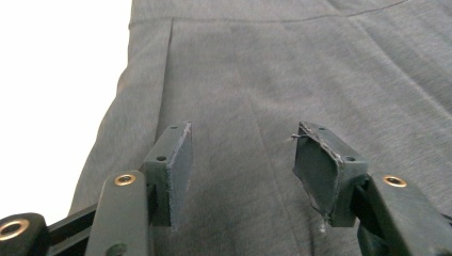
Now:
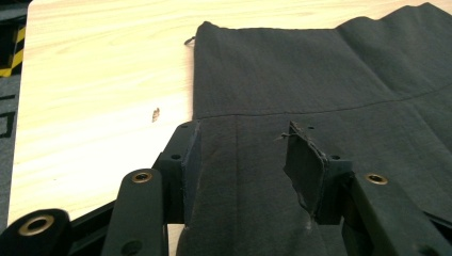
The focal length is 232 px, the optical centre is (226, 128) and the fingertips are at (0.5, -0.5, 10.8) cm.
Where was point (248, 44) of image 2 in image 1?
out of view
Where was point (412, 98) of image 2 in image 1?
[356, 15]
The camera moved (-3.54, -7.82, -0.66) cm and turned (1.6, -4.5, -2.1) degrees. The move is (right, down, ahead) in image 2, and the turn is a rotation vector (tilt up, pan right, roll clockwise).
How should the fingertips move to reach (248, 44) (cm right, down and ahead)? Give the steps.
Same point in image 1: out of view, so can't triangulate
Depth by eye ≈ 26.5 cm
Right of the camera = (x − centre x) × depth ÷ focal length = (248 − 226) × 26.5 ÷ 232 = 2.5 cm
Down from the camera = (y − centre y) × depth ÷ focal length = (44 − 128) × 26.5 ÷ 232 = -9.6 cm
Offset = (right, down, depth) − fingertips = (2.5, -9.6, 26.5) − (0.5, -0.5, 10.8) = (2.0, -9.1, 15.7) cm
Between the fingers? no
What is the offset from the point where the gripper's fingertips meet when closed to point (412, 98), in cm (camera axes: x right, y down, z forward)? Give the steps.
Same point in image 1: (356, 15)
Lens distortion: small
With the camera's turn undone = (356, 15) rotated by (-1.6, 4.5, 2.1) degrees = (383, 23)
Disparity in y = 23 − 98 = -75 px
Pixels from centre = 23 − 128 = -105 px
Depth = (focal length × move down − pixels from centre × move ahead) ÷ disparity = (232 × (-7.82) − (-105) × (-0.66)) ÷ (-75) = (-1814.24 − 69.3) ÷ (-75) = -1883.54 ÷ (-75) = 25.1 cm
Right of the camera ≈ 20.3 cm
Down from the camera ≈ -3.2 cm
Offset = (right, down, depth) − fingertips = (20.3, -3.2, 25.1) − (0.5, -0.5, 10.8) = (19.8, -2.7, 14.3) cm
Between the fingers? no
